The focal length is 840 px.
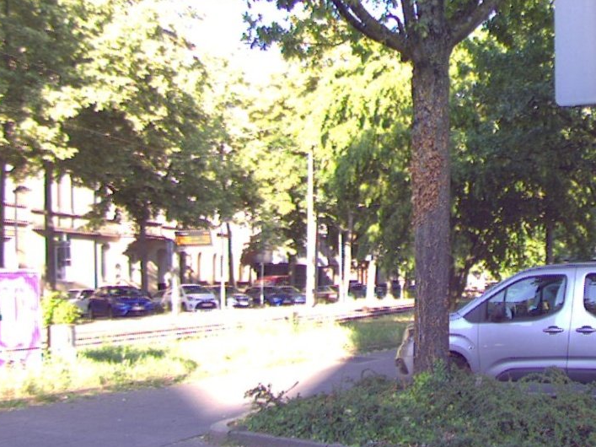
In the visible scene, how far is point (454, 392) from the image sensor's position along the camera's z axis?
767cm

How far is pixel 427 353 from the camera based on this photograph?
801 centimetres

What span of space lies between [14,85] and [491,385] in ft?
72.1

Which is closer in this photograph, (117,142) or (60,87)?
(60,87)

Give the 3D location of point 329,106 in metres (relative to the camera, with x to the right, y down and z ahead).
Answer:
(1.07, -3.54, 26.89)

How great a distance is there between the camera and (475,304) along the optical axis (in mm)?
9942

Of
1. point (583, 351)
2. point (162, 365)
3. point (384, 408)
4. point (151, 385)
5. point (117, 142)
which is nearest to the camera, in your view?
point (384, 408)

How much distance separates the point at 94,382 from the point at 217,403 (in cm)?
210

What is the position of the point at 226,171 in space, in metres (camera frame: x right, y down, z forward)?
(-3.79, -2.72, 47.70)

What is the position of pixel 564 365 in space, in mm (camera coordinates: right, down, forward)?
(2589, 1321, 7799)

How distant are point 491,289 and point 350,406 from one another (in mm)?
3158

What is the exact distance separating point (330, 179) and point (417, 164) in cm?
1651

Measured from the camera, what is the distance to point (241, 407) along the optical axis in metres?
9.55

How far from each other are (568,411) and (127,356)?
7.38 metres

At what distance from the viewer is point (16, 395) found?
10.1 m

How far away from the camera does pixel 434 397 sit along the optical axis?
7696 millimetres

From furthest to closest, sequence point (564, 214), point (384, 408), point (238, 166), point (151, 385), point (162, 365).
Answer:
point (238, 166) → point (564, 214) → point (162, 365) → point (151, 385) → point (384, 408)

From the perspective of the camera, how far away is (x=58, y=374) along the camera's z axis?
1108cm

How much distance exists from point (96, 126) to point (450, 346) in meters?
23.0

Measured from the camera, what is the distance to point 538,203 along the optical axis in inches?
1018

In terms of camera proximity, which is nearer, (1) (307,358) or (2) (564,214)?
(1) (307,358)

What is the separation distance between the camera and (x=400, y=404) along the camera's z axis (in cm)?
771

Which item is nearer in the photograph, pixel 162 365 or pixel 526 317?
pixel 526 317
